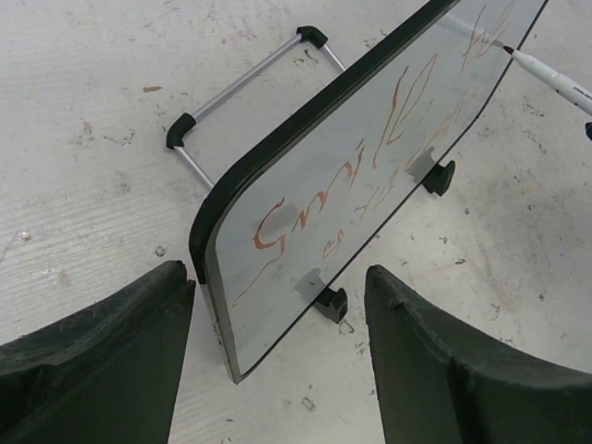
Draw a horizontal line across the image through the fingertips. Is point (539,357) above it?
no
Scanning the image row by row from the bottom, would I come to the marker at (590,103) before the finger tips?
no
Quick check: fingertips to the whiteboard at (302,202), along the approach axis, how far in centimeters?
2.4 centimeters
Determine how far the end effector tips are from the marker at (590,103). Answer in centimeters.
23.2 centimeters
